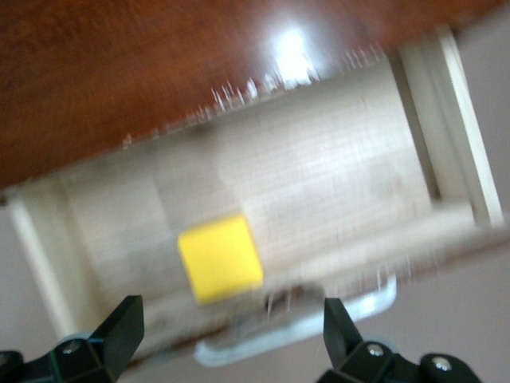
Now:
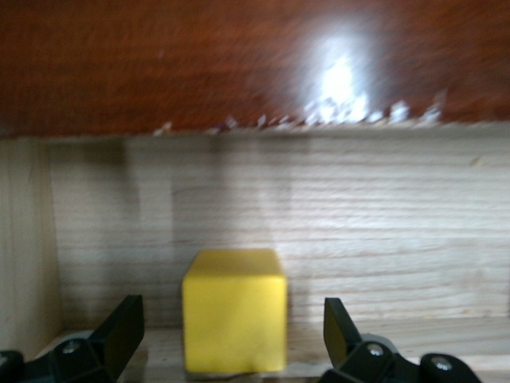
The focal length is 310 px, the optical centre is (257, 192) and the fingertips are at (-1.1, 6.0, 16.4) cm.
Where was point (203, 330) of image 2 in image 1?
[202, 274]
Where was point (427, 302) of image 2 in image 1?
[368, 219]
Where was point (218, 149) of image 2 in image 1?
[178, 149]
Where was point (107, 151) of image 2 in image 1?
[104, 176]
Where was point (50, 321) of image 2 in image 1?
[99, 309]
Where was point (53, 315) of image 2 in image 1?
[101, 304]
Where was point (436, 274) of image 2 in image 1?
[367, 195]
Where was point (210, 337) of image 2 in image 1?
[208, 276]
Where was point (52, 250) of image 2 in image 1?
[89, 257]
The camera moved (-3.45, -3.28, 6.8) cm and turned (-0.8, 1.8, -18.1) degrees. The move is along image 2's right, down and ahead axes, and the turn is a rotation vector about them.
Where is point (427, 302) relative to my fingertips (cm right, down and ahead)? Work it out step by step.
Match in image 1: (368, 219)
Lens distortion: small
Without the rotation = (368, 219) rotated by (0.8, -1.8, 18.1) degrees = (344, 246)
Shift in x = 344 - 427 = -83 px
Pixels from centre = 344 - 257 = 87 px
Depth = (focal length * move right - pixels from centre * move ahead) / shift = (310 * (-3.45) - 87 * 6.8) / (-83) = (-1069.5 - 591.6) / (-83) = -1661.1 / (-83) = 20.0 cm
Right of the camera: about 11.2 cm
Down from the camera: about 7.1 cm
From the fingertips = (right, down, depth) - fingertips = (11.2, 7.1, 20.0) - (-1.1, 6.0, 16.4) = (12.3, 1.1, 3.6) cm
If I closed now, would that point be between the fingertips? no
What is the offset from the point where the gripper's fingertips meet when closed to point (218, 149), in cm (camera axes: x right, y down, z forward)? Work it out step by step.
Match in image 1: (178, 149)
Lens distortion: small
Without the rotation = (178, 149) rotated by (0.8, -1.8, 18.1) degrees = (186, 120)
Shift in x = 186 - 218 = -32 px
Pixels from centre = 186 - 257 = -71 px
Depth = (focal length * move right - pixels from centre * move ahead) / shift = (310 * (-3.45) - (-71) * 6.8) / (-32) = (-1069.5 - (-482.8)) / (-32) = -586.7 / (-32) = 18.3 cm
Right of the camera = (x - centre x) * depth / focal length = (218 - 257) * 18.3 / 310 = -2.3 cm
Down from the camera = (y - centre y) * depth / focal length = (149 - 192) * 18.3 / 310 = -2.5 cm
From the fingertips = (right, down, depth) - fingertips = (-2.3, -2.5, 18.3) - (-1.1, 6.0, 16.4) = (-1.2, -8.5, 1.9) cm
If I closed now, would that point be between the fingertips? no
